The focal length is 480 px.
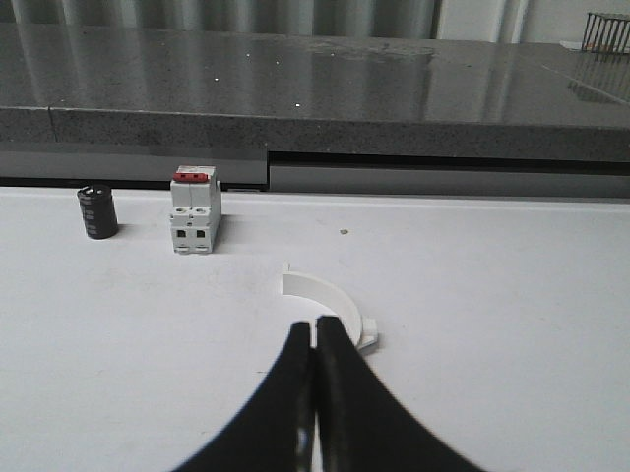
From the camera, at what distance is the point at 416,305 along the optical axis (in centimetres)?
40.9

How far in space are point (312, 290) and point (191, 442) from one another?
15.4 centimetres

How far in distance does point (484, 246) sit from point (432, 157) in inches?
5.50

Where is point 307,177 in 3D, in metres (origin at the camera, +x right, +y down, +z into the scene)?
(-0.005, -0.057, 0.584)

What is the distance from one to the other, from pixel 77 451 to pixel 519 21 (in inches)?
44.66

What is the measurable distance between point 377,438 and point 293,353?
1.20 inches

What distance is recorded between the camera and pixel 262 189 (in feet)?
1.922

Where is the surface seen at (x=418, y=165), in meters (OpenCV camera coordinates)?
(0.129, -0.071, 0.587)

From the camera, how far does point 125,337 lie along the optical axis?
0.362 m

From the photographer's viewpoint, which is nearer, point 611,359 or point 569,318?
point 611,359

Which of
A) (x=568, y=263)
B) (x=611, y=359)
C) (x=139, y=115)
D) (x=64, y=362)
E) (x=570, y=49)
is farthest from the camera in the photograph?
(x=570, y=49)

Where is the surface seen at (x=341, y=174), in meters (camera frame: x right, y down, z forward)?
(0.035, -0.060, 0.583)

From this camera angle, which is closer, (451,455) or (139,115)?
(451,455)

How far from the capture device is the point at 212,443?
0.067 metres

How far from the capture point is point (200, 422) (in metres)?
0.301

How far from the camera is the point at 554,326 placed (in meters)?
0.392

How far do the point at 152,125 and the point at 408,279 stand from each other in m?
0.315

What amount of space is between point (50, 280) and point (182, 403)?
18.8 centimetres

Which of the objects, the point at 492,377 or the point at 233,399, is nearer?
the point at 233,399

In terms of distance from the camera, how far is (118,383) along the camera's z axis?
12.78 inches

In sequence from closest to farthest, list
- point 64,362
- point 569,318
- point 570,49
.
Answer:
point 64,362
point 569,318
point 570,49

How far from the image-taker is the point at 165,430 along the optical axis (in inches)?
11.63

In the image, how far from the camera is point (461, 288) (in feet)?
1.416
